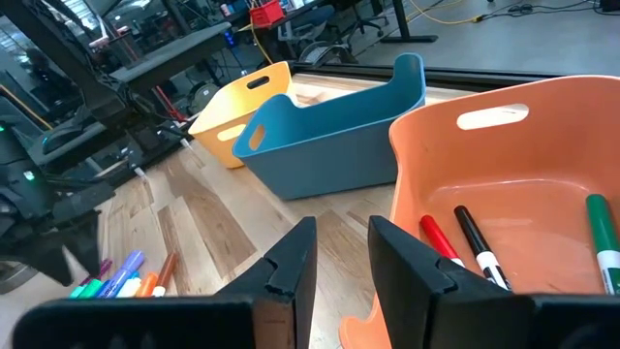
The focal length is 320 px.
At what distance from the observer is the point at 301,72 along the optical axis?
0.749 metres

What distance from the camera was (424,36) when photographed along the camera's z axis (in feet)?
10.061

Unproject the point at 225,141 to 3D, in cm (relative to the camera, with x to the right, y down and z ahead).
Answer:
(-12.9, -4.9, 44.4)

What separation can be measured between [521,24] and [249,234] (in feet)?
9.846

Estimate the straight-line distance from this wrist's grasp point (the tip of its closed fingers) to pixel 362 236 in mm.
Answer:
177

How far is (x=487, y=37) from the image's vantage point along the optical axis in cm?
253.1

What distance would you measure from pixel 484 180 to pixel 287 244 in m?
0.236

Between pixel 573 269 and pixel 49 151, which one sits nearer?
pixel 573 269

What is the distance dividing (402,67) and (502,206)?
0.638ft

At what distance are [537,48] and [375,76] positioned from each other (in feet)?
7.200

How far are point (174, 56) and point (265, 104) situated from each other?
75.8cm

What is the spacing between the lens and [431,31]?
3.143 meters

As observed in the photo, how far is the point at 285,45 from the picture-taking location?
3.290 m

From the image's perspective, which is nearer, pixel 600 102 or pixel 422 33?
pixel 600 102

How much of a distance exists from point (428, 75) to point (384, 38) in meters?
3.473

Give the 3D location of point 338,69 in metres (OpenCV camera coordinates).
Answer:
(0.044, -0.211, 0.622)

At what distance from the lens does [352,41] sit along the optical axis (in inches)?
152.28

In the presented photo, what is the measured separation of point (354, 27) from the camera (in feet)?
12.201

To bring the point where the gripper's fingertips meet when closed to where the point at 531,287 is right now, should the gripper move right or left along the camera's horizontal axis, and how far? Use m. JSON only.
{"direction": "right", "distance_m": 0.120}

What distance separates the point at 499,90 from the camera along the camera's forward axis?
22.4 cm

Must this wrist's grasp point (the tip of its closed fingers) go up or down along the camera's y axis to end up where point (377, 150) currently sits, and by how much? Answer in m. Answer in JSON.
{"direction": "up", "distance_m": 0.041}

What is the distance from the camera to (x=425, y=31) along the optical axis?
3.197m

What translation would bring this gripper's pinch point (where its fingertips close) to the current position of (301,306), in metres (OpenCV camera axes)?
(-0.014, 0.011, -0.038)

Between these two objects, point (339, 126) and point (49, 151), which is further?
point (49, 151)

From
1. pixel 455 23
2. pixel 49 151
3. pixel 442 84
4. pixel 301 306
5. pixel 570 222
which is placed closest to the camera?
pixel 301 306

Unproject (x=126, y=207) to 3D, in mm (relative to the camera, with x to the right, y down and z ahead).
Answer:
(-331, 56, 543)

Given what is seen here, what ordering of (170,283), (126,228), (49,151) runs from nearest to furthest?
(170,283) → (126,228) → (49,151)
